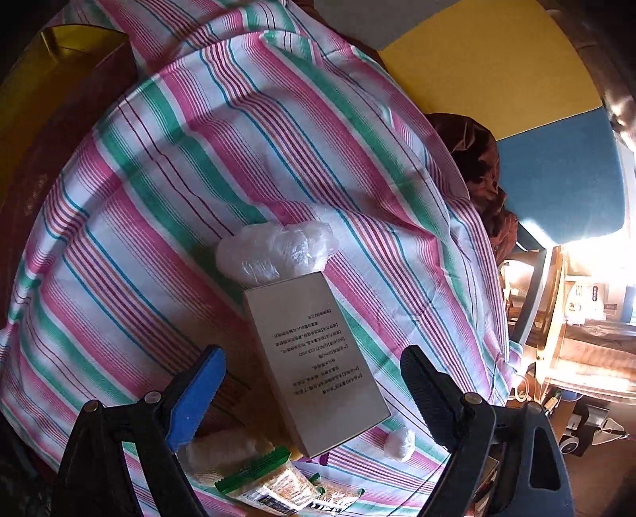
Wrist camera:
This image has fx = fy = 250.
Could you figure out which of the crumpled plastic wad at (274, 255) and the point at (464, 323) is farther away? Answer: I think the point at (464, 323).
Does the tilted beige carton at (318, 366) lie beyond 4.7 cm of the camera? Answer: yes
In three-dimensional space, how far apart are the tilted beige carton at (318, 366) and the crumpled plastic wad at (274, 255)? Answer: Roughly 6.6 cm in a straight line.
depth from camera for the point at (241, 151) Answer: 15.8 cm.
